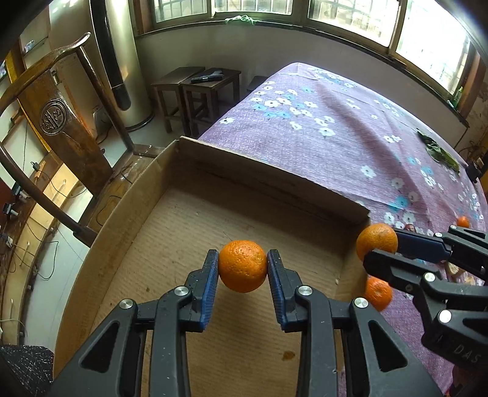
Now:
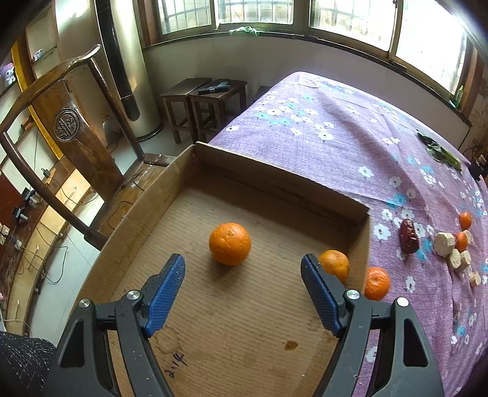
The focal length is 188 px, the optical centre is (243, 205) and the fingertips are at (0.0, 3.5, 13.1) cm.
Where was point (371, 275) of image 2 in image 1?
[374, 286]
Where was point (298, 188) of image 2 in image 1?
[295, 189]
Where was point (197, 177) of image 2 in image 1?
[182, 176]
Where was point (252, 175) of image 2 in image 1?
[245, 174]
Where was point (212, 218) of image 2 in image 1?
[199, 222]
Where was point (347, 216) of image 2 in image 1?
[345, 219]
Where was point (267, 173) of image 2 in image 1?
[262, 171]
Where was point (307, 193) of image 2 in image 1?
[306, 194]
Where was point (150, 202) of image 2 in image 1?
[130, 206]
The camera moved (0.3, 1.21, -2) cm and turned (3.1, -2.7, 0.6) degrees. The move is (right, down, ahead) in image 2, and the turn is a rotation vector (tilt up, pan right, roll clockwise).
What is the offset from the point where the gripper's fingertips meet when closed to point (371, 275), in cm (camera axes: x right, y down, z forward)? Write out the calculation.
Same point in image 1: (374, 286)
Lens distortion: too large to triangulate
Estimated depth ≈ 13.4 cm
Right of the camera ≈ 11.7 cm
Down from the camera ≈ 6.4 cm
From the fingertips = (right, down, depth) − fingertips = (11.7, 6.4, 13.4) − (0.0, 3.5, 13.1) = (11.7, 2.9, 0.3) cm
Is that point where the fingertips would close? no
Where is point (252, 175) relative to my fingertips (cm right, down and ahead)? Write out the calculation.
Same point in image 1: (245, 174)
Lens distortion: small
With the camera's turn undone = (245, 174) rotated by (-3.1, 2.7, -0.6) degrees = (254, 184)
Parallax in y = 184 − 175 = 9 px, too small to triangulate
Estimated depth ≈ 19.5 cm
Right of the camera = (x − centre x) × depth / focal length = (252 − 243) × 19.5 / 188 = 0.9 cm
Down from the camera = (y − centre y) × depth / focal length = (175 − 205) × 19.5 / 188 = -3.1 cm
From the fingertips = (right, down, depth) − fingertips = (0.9, -3.1, 19.5) − (0.0, 3.5, 13.1) = (0.9, -6.6, 6.4) cm
Is that point where the fingertips would close? no
